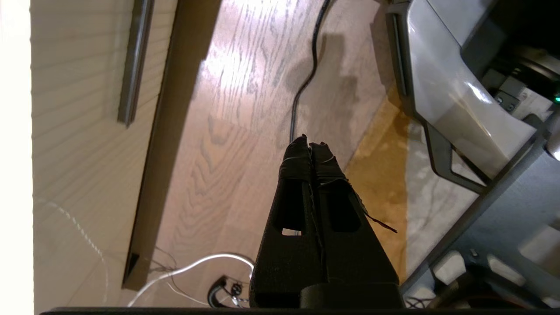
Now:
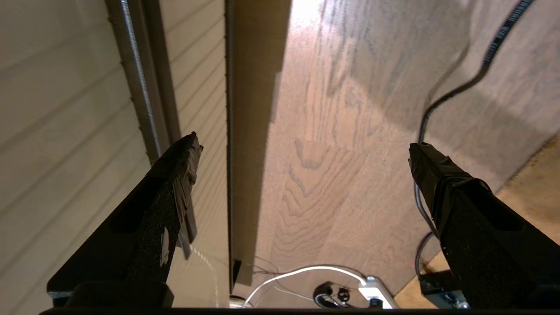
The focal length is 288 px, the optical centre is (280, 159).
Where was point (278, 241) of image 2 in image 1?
[181, 226]
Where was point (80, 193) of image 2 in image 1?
[108, 15]
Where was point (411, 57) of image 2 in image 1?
[287, 63]
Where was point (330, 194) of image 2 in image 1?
[231, 171]
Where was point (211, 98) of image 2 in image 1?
[160, 42]
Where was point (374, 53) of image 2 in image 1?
[266, 56]
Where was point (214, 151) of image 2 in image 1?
[152, 86]
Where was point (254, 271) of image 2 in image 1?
[151, 269]
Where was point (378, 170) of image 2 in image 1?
[267, 149]
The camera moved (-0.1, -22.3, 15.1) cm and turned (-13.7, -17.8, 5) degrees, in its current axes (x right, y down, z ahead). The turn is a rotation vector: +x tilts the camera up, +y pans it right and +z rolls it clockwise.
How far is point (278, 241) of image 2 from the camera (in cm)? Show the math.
In image 1: (181, 226)
Lens distortion: small
Without the rotation = (181, 226) rotated by (13.7, 17.8, -5) degrees = (278, 158)
Shift in y = 158 - 241 = -83 px
Pixels from centre = 158 - 159 = -1 px
Depth = (focal length · move down - pixels from centre · move ahead) / shift = (288 · (-22.3) - (-1) · 15.1) / (-83) = (-6422.4 - (-15.1)) / (-83) = -6407.3 / (-83) = 77.2 cm
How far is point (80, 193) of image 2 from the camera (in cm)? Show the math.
In image 1: (108, 15)
Lens distortion: small
Without the rotation = (108, 15) rotated by (13.7, 17.8, -5) degrees = (184, -43)
Shift in y = -43 - 193 = -236 px
Pixels from centre = -43 - 159 = -202 px
Depth = (focal length · move down - pixels from centre · move ahead) / shift = (288 · (-22.3) - (-202) · 15.1) / (-236) = (-6422.4 - (-3050.2)) / (-236) = -3372.2 / (-236) = 14.3 cm
